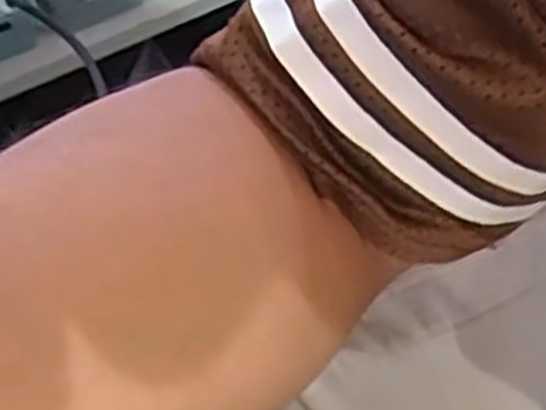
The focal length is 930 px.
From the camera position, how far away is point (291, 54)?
25.2 cm

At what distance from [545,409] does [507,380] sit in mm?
19

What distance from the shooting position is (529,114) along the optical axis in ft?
0.76

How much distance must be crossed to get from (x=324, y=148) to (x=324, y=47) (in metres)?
0.03

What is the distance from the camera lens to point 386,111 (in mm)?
247

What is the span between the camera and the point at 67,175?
0.713 ft

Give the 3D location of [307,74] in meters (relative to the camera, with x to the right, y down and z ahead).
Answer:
(0.009, -0.035, 0.251)

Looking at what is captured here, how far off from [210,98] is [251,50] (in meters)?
0.02

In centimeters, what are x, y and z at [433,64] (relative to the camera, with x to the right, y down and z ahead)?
(3.9, -3.5, 23.2)

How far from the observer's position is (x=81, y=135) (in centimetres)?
23.6

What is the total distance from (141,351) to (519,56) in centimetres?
11.3

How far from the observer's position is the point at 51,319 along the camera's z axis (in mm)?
192

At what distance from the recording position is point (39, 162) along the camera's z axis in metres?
0.22

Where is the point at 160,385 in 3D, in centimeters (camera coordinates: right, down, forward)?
(-2.6, 4.1, 21.5)

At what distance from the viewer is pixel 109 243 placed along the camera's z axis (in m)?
0.21

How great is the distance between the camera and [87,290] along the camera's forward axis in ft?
0.66

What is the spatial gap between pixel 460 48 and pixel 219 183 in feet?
0.23
